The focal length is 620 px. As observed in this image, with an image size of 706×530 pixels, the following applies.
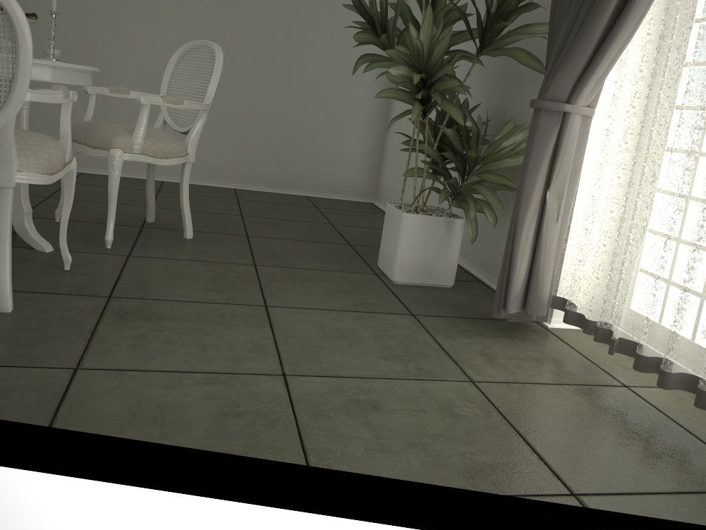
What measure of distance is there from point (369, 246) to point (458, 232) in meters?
0.84

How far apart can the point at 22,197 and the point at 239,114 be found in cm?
262

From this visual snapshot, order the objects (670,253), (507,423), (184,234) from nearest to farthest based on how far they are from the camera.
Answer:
(507,423) < (670,253) < (184,234)

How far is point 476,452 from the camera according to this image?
164 cm

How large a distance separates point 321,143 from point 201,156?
3.34 ft

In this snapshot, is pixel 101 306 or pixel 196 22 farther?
pixel 196 22

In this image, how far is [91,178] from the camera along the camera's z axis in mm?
4716

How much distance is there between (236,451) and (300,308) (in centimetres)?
107

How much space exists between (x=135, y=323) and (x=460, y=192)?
1.62 m

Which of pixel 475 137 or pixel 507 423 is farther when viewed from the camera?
pixel 475 137

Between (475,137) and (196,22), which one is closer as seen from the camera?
(475,137)

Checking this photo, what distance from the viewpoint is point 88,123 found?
306cm

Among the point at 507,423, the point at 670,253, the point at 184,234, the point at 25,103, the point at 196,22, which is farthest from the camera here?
the point at 196,22

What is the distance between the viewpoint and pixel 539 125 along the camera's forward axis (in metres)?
2.34

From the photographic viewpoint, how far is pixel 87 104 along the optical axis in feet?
15.8

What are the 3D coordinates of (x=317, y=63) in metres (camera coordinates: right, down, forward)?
(-0.30, -1.69, 5.13)

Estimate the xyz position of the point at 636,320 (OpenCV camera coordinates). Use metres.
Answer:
(0.98, 0.19, 2.19)

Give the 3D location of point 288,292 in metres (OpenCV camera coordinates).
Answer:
(-0.28, 0.12, 2.70)

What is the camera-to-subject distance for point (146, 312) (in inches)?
88.2

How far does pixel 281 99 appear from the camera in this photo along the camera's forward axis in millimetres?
5143

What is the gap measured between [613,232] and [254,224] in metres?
2.30

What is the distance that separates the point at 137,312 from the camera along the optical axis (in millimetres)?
2226

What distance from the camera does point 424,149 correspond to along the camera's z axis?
303cm
